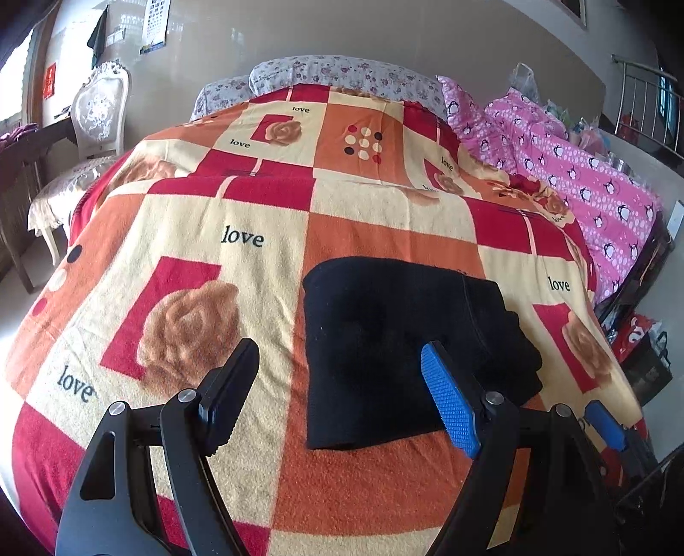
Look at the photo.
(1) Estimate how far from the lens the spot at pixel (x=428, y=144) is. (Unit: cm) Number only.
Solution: 76.3
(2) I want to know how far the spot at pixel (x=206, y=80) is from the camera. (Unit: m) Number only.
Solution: 0.910
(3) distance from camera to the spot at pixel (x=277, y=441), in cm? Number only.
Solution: 15.1
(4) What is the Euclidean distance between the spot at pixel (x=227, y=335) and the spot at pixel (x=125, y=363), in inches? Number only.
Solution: 4.1
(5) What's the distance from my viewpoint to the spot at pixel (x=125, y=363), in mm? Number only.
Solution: 164
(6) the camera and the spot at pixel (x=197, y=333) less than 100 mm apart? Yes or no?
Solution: No.
